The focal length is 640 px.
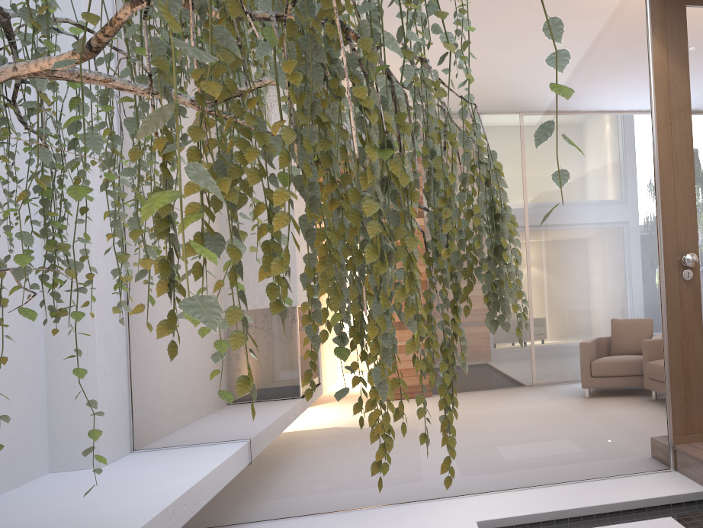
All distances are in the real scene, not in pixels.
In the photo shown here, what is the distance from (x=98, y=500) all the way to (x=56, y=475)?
0.63 metres

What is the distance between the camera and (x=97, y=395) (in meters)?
2.98

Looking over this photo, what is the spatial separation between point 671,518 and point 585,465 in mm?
710

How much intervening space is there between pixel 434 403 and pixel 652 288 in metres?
1.27

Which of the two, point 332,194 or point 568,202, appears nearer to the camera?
point 332,194

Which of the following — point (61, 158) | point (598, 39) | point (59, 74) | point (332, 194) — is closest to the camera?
point (332, 194)

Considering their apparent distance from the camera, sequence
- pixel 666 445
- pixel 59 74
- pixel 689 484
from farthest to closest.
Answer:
pixel 666 445 → pixel 689 484 → pixel 59 74

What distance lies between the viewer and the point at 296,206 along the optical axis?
3276mm

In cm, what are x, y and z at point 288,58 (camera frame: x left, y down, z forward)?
(7, -24, 83)

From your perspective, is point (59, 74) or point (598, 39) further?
point (598, 39)

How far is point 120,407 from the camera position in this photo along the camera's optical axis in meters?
3.17

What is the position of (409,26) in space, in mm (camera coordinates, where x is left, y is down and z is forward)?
(-95, -421, 1180)

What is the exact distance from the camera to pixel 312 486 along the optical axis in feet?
10.4

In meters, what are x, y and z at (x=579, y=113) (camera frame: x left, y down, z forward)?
(-1.14, -0.79, 3.20)

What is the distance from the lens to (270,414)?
10.5ft

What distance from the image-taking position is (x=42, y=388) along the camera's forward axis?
2969 millimetres

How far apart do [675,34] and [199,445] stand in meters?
3.13

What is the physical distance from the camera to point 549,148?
320 centimetres

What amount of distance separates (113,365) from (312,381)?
212 cm

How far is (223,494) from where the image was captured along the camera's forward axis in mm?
3196

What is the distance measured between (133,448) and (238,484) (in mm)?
484

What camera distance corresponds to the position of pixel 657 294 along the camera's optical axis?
10.1 ft
